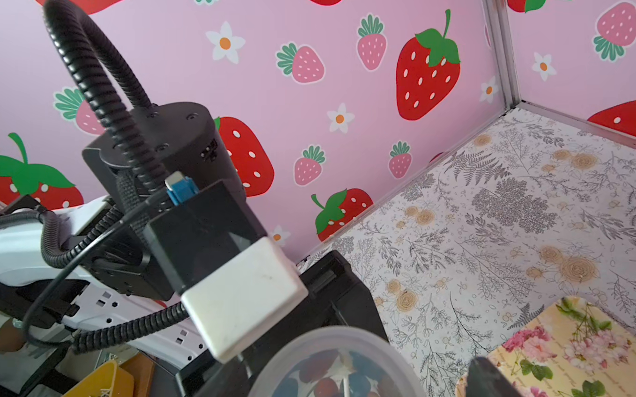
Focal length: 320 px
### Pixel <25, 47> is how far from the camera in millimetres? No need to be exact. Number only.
542

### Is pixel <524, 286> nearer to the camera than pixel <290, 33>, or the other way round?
pixel <524, 286>

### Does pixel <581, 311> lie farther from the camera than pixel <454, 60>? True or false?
false

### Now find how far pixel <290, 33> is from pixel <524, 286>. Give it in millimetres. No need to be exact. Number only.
579

